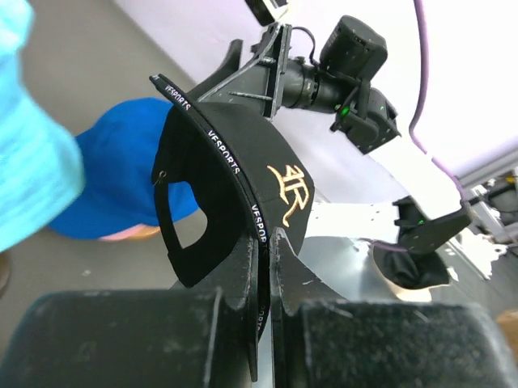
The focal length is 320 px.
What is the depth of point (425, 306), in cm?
3.3
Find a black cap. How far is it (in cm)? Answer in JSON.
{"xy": [245, 187], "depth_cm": 13.1}
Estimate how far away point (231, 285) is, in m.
0.081
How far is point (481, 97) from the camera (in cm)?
67.1
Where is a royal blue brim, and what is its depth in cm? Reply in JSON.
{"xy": [85, 220], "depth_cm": 46.3}
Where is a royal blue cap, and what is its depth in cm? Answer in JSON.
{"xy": [119, 147], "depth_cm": 40.3}
